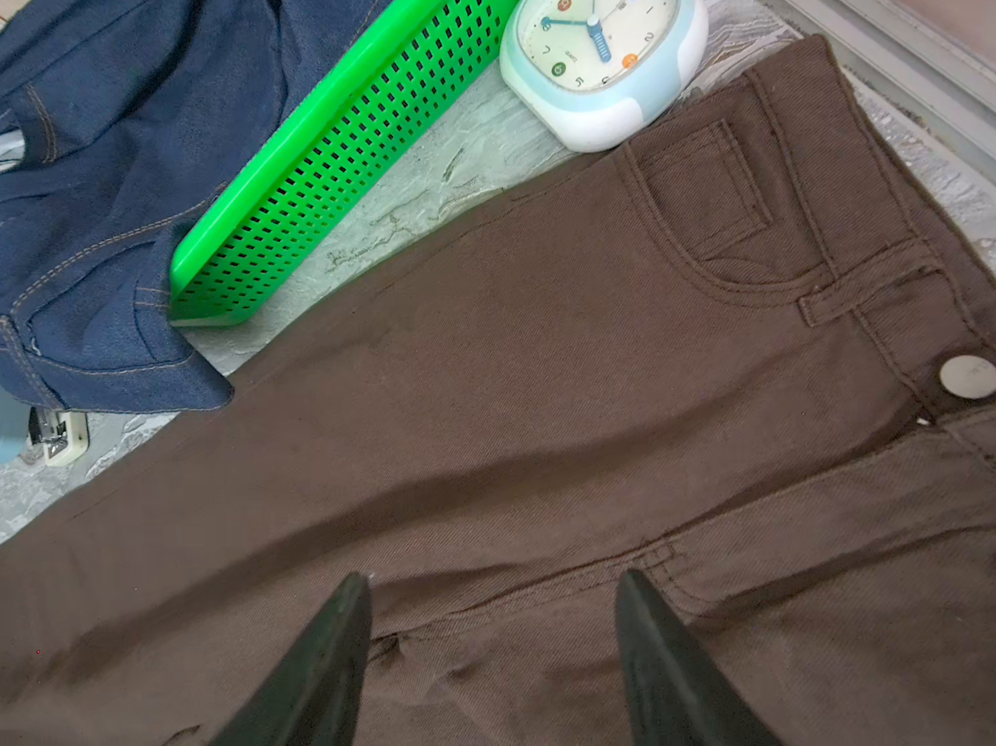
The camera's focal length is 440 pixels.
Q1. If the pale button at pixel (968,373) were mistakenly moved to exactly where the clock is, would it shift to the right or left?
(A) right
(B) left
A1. (B)

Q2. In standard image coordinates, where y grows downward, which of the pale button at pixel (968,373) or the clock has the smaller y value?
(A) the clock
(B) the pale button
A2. (A)

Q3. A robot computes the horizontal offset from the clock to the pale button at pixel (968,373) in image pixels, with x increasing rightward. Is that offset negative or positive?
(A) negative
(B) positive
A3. (B)

